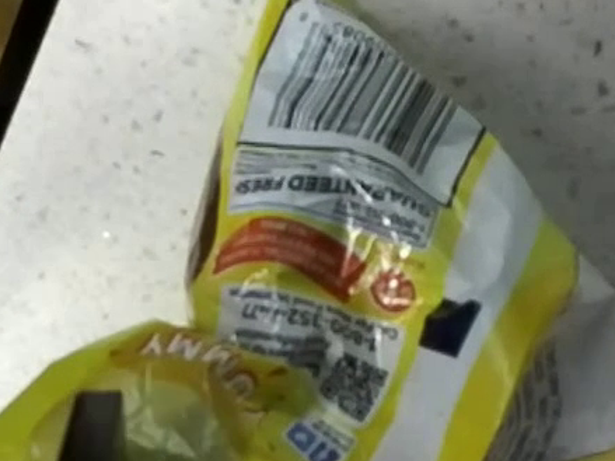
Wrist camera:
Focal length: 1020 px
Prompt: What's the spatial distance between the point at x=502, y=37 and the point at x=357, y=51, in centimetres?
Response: About 3.5 centimetres apart.

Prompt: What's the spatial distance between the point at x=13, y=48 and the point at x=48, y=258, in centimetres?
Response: About 89.3 centimetres apart.

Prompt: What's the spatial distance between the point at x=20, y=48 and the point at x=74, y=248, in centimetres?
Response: About 89.1 centimetres apart.

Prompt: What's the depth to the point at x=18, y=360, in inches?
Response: Roughly 9.7 inches from the viewpoint.

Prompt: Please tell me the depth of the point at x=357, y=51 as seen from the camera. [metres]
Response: About 0.194 metres from the camera.

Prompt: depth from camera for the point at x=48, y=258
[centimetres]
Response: About 23.8 centimetres.

